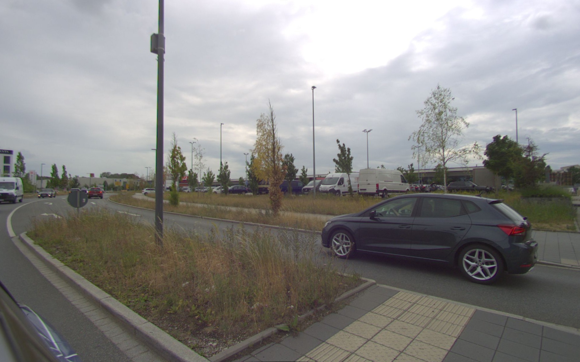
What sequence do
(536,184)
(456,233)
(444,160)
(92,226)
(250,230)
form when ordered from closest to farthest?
(456,233) → (92,226) → (250,230) → (444,160) → (536,184)

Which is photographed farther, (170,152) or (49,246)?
(170,152)

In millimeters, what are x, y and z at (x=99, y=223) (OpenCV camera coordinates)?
(-5556, 1269, 8984)

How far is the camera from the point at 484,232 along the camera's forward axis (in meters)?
4.76

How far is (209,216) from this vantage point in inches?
621

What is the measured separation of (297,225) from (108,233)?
6.48 metres

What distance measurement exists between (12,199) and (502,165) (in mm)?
46612

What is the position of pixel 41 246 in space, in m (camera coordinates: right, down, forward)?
(-5.62, 1.49, 6.95)

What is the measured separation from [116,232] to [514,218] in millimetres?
9188

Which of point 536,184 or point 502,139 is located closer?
point 536,184

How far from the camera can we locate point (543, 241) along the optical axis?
4.31 meters

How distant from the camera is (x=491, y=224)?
4775 millimetres

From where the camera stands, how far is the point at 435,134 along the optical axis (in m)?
16.0

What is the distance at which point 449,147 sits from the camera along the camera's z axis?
15.2m

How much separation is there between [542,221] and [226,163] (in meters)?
40.4

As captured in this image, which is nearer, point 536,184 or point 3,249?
point 3,249

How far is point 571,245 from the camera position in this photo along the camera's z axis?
4102 millimetres

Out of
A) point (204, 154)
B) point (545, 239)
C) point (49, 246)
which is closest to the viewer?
point (545, 239)

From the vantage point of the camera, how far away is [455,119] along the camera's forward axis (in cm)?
1633

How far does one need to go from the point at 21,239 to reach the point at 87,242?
2.40 metres

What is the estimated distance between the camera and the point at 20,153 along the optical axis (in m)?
48.4

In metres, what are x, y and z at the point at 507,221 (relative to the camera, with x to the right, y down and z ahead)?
(3.38, 0.62, 4.58)

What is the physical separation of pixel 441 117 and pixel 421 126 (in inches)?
50.2
